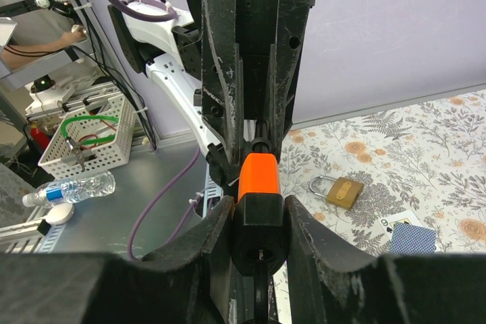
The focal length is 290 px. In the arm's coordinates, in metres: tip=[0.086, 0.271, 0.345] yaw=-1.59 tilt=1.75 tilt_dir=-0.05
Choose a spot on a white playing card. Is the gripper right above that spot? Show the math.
White playing card: pixel (404, 217)
Spot straight below the gripper: (259, 201)
Error right in the image ≈ 0.185 m
Error up in the image ≈ 0.231 m (measured parallel to the ground, though from here the point appears below the landing spot)
Image right, in the arm's axes = (cos(yaw), sin(yaw)) = (cos(-1.59), sin(-1.59)) = (-0.019, -1.000)
Image up, in the arm's axes = (-sin(yaw), cos(yaw)) = (1.000, -0.019)
Move = error right * image right + error up * image up = 0.185 * (-0.019, -1.000) + 0.231 * (1.000, -0.019) = (0.227, -0.189) m
Target = tip + move = (0.086, 0.271) + (0.227, -0.189) = (0.313, 0.082) m
Distance to move = sqrt(0.227^2 + (-0.189)^2) = 0.295 m
Lined up (within 0.02 m)? 0.295 >= 0.02, so no
